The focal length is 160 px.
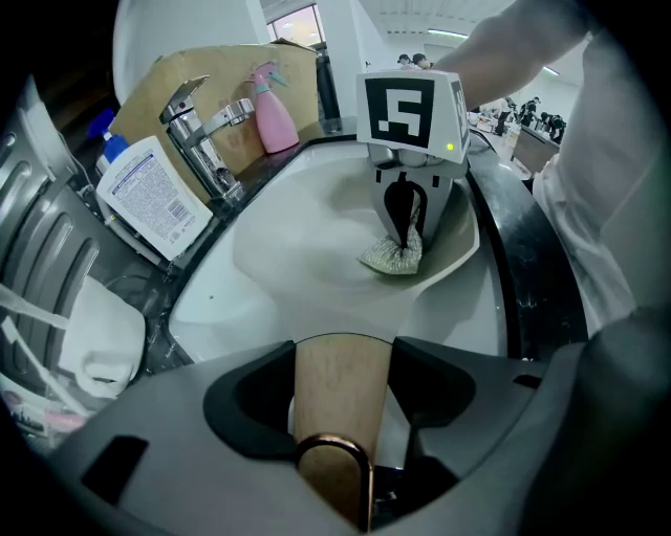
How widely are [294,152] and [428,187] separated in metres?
0.283

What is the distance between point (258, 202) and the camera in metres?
0.224

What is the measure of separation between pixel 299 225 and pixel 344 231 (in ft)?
0.250

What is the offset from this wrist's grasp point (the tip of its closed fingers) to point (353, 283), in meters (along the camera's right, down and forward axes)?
(0.015, -0.029, 0.098)

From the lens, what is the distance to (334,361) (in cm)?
7.2

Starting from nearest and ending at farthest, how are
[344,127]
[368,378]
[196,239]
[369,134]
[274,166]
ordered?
[368,378] → [369,134] → [196,239] → [274,166] → [344,127]

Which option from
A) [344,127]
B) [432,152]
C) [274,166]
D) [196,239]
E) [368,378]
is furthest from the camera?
[344,127]

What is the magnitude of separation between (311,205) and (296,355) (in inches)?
9.57

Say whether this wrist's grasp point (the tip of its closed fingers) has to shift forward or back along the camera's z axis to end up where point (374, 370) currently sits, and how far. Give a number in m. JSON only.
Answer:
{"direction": "back", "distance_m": 0.041}

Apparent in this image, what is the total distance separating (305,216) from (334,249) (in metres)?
0.079

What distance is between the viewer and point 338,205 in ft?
0.918

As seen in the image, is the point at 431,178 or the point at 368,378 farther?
the point at 431,178

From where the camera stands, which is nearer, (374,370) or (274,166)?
(374,370)

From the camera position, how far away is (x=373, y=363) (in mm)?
70

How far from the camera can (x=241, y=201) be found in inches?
8.15

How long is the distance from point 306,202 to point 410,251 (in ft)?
0.612

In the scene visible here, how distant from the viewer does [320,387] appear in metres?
0.064

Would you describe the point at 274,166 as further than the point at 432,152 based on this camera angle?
Yes

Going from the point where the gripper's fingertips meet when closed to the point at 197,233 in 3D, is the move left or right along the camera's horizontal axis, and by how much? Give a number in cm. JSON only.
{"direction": "left", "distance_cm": 19.6}

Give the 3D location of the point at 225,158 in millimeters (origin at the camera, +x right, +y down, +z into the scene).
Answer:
(-227, -219, 250)

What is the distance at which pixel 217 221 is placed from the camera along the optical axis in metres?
0.186

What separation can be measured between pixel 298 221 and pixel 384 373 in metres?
0.242

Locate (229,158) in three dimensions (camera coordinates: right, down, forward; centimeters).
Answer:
(-22.4, -22.2, 25.6)

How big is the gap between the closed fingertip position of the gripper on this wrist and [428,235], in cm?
15.2

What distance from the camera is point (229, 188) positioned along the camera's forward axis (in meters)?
0.224

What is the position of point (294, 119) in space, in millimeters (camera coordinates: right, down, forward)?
(-129, -440, 371)

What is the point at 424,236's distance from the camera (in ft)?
0.588
